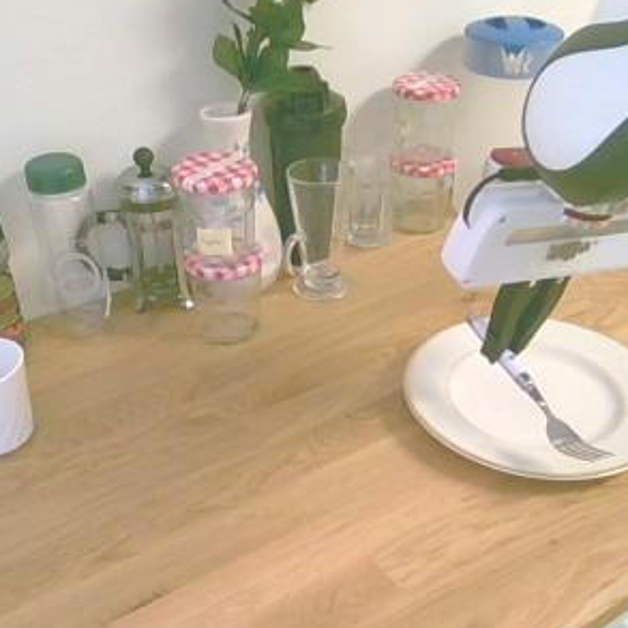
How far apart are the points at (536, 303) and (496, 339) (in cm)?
5.2
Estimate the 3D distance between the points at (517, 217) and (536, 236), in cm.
3.6
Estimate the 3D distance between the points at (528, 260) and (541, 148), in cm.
17.8
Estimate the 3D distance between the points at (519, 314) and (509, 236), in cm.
9.8
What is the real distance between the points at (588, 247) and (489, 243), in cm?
10.2
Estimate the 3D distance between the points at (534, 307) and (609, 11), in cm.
24.8
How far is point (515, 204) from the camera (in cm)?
61.3
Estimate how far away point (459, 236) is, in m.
0.633
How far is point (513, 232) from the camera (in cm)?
63.4
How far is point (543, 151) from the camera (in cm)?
48.8
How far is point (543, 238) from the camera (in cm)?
65.1
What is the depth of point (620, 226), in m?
0.677
